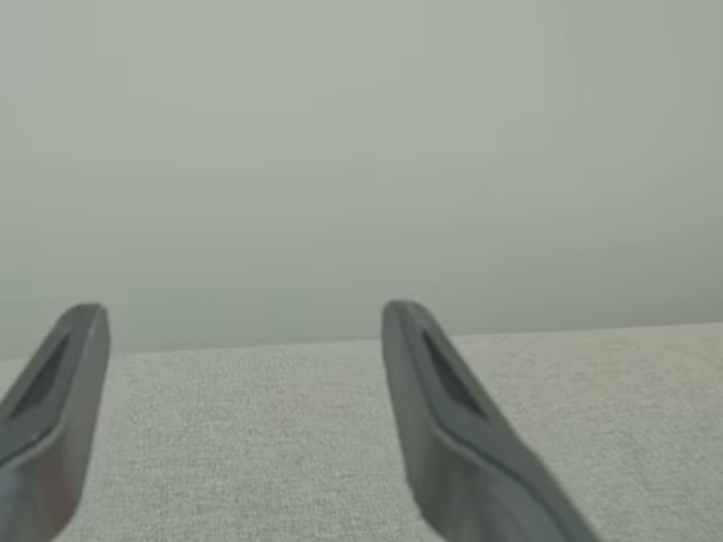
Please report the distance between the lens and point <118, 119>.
583 millimetres
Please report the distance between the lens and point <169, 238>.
647 millimetres
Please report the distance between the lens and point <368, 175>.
652 millimetres
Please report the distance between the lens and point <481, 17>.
602 millimetres
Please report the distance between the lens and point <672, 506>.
354 millimetres
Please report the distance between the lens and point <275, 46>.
580 millimetres
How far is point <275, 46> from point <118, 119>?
149 millimetres
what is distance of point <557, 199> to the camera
698 millimetres
